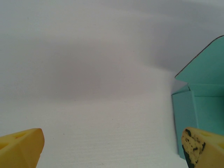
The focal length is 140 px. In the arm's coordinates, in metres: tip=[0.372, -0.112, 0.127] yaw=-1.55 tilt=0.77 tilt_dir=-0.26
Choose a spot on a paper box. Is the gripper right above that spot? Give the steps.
Paper box: at (204, 101)
Spot straight below the gripper: (93, 128)
Offset right in the picture: about 0.206 m
Offset up in the picture: about 0.047 m
Picture right, in the arm's axes = (cos(yaw), sin(yaw)) = (cos(-1.55), sin(-1.55)) = (0.021, -1.000)
Picture up, in the arm's axes = (-sin(yaw), cos(yaw)) = (1.000, 0.021)
Move = offset right * picture right + offset up * picture up = 0.206 * (0.021, -1.000) + 0.047 * (1.000, 0.021) = (0.051, -0.205) m
Goal = tip + move = (0.372, -0.112) + (0.051, -0.205) = (0.423, -0.317) m
Length of the move = sqrt(0.051^2 + (-0.205)^2) = 0.211 m
Lined up (within 0.02 m)? 0.211 >= 0.02, so no
